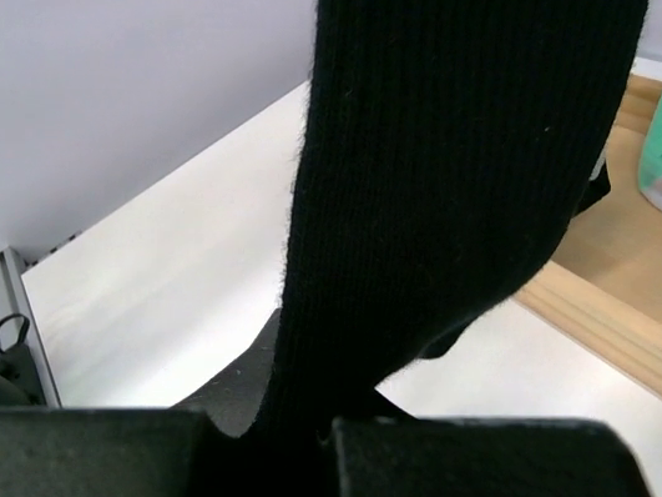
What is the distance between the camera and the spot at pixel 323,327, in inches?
roughly 2.7 in

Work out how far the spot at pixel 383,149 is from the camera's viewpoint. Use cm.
roughly 6.3 cm

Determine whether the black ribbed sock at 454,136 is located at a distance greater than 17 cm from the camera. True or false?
false

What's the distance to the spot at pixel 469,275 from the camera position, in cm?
roughly 8.0 cm

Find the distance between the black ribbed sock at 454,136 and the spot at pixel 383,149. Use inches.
roughly 0.4 in

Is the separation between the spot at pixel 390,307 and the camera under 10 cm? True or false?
true

